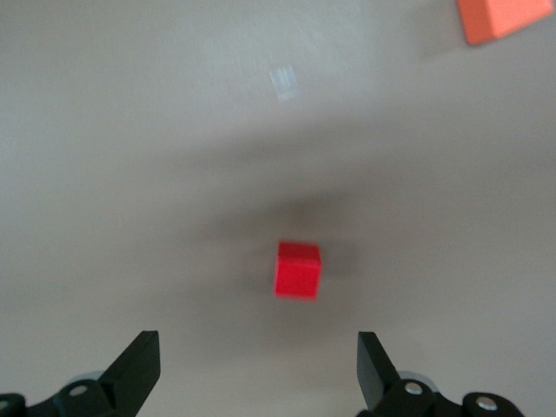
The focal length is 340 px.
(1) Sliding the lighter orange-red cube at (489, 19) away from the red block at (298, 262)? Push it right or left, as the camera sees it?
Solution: right
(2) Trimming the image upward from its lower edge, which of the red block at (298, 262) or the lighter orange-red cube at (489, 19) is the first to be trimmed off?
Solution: the red block
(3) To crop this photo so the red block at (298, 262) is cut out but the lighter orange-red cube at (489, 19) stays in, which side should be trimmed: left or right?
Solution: left
